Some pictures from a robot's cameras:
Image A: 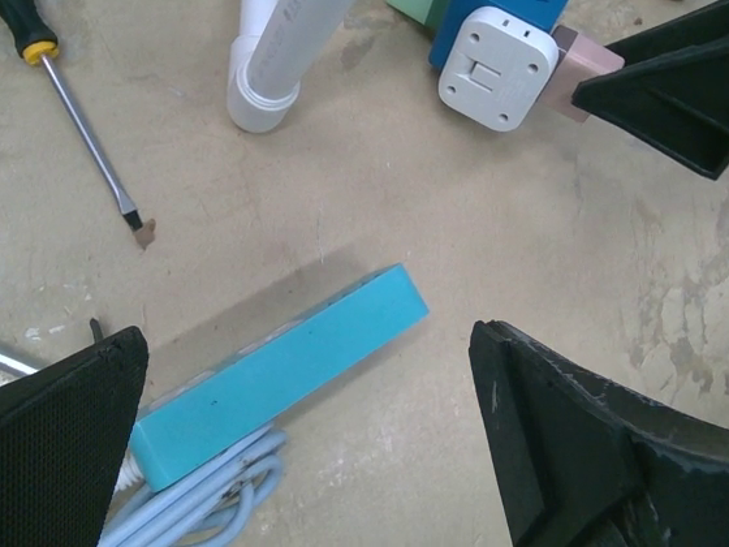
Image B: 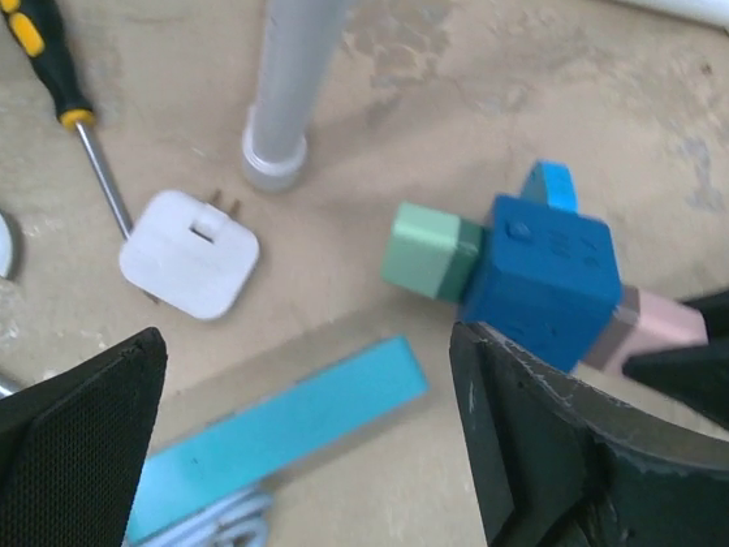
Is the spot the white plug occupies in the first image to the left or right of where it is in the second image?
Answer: right
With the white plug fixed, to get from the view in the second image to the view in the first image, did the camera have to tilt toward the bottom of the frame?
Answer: yes
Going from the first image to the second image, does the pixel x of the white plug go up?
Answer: no
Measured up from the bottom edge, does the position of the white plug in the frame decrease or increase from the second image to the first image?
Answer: increase
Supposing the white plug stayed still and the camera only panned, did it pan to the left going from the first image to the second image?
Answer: no
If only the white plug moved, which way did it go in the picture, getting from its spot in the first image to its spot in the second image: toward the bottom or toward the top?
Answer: toward the bottom
